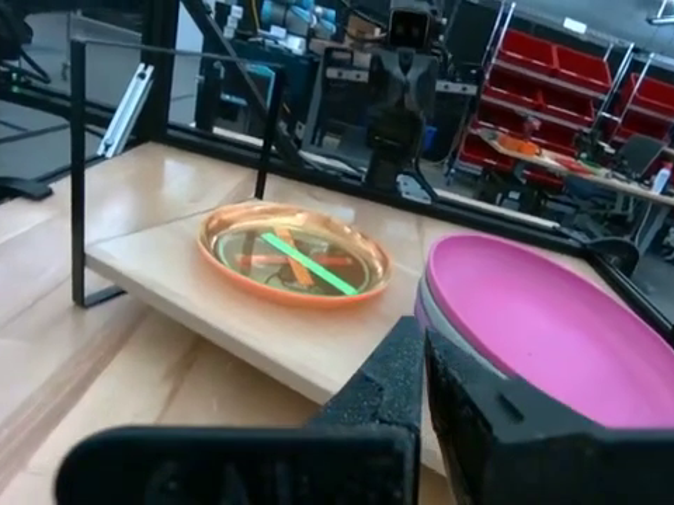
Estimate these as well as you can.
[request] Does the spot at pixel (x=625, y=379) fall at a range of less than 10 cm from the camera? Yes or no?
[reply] No
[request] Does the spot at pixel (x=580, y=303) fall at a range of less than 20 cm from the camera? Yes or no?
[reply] No
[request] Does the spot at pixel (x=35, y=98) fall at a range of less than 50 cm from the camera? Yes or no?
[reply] No
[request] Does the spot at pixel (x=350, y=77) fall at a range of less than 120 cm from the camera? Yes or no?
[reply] Yes
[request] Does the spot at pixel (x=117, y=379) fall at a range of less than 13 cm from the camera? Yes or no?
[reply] No
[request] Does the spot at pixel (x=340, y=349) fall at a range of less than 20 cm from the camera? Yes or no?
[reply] No
